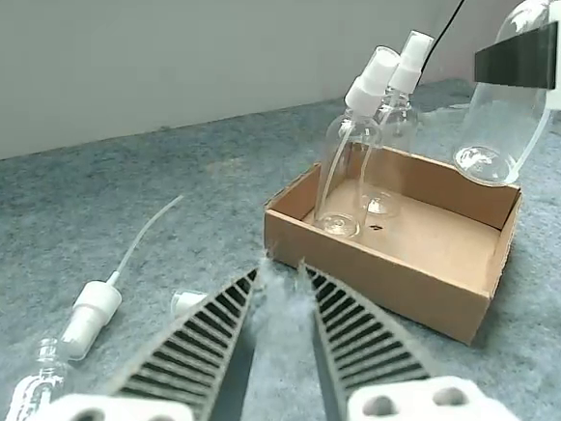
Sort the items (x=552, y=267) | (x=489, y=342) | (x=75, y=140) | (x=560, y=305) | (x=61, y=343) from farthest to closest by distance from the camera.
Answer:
(x=75, y=140) > (x=552, y=267) > (x=560, y=305) > (x=489, y=342) > (x=61, y=343)

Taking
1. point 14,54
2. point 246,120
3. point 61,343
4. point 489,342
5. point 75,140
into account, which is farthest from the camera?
point 246,120

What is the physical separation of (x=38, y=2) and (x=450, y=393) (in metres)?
0.433

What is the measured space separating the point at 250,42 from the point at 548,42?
0.385 metres

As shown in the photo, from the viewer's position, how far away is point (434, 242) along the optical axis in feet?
1.155

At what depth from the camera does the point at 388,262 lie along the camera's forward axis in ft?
0.876

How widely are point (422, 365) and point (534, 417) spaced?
19.7 centimetres

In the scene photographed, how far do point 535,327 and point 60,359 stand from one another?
293mm

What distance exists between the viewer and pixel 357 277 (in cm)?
28.7

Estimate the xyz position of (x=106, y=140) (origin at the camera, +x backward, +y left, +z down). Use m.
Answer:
(-0.461, 0.182, -0.073)

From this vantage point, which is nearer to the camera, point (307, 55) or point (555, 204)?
point (555, 204)

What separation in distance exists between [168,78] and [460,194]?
1.043 ft

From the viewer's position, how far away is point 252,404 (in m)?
0.231

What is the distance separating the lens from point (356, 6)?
54.7cm

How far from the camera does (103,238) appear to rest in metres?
0.334

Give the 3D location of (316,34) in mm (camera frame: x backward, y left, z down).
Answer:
(-538, -44, -218)

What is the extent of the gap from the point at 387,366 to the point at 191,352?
4.1cm

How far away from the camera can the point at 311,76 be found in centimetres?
56.8

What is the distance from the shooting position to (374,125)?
30.4cm

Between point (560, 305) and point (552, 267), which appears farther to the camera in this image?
point (552, 267)

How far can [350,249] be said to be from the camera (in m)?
0.279

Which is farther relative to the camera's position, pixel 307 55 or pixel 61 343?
pixel 307 55

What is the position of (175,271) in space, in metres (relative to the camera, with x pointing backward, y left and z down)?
(-0.309, 0.074, 0.043)
